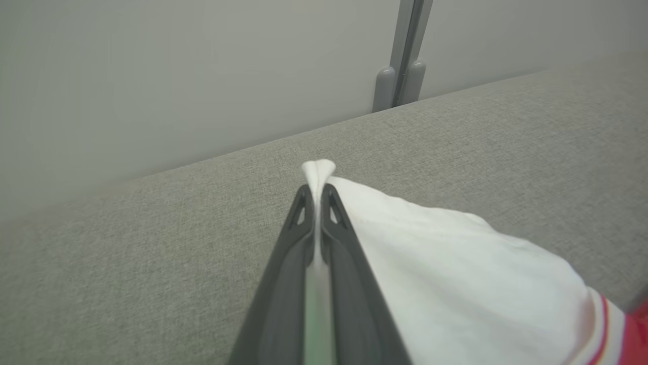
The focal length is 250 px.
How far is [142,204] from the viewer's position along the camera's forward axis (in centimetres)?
19.3

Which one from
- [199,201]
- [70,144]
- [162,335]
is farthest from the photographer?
[70,144]

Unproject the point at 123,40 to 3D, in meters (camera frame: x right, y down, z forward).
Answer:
(-0.259, -0.174, 0.310)

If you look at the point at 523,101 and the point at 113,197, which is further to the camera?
the point at 523,101

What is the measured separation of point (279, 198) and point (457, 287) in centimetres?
12.3

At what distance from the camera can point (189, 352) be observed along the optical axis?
0.12 metres

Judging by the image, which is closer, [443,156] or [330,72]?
[443,156]

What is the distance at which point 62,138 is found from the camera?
354mm

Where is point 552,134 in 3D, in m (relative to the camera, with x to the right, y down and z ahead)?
(0.194, -0.034, 0.203)

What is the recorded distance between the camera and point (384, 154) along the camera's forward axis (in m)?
0.20

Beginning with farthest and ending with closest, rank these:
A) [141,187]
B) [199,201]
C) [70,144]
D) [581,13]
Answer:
[581,13], [70,144], [141,187], [199,201]

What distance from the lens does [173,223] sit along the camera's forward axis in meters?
0.17

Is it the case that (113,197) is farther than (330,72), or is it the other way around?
(330,72)

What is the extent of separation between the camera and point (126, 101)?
37.8 cm

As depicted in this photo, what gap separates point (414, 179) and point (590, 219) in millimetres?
109

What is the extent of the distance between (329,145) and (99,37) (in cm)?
32.8

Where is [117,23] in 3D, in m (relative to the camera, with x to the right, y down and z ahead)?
(-0.253, -0.186, 0.292)

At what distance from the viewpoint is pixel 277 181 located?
7.66 inches

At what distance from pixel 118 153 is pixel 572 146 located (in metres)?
0.60

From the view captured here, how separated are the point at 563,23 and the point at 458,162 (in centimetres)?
60.3

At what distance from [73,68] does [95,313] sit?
1.083 feet

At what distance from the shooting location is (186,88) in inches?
16.79

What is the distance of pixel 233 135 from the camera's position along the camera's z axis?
0.53m
